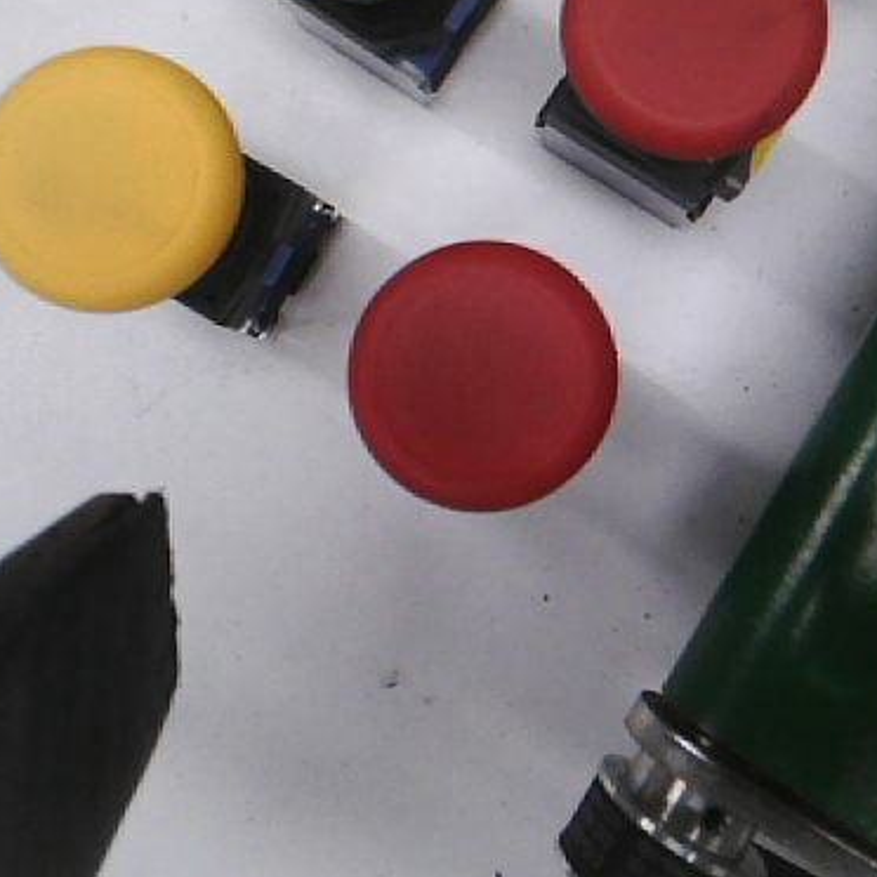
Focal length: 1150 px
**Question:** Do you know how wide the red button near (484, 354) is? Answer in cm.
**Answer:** Approximately 3.7 centimeters.

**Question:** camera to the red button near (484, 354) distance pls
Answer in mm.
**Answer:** Approximately 161 millimeters.

